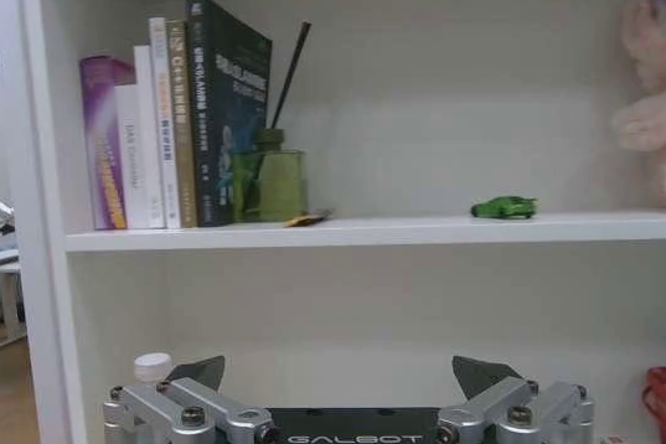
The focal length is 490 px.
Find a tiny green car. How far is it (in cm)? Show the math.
Position in the image: (509, 206)
Edge pixels: (471, 207), (536, 207)
Apparent size = 536 - 471 = 65 px
Physical size ≈ 7.4 cm
Distance = focal length × physical size / apparent size = 490 × 7.4 / 65 = 55.8 cm
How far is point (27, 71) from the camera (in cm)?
76.0
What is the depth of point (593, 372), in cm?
71.2
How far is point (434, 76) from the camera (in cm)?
68.1
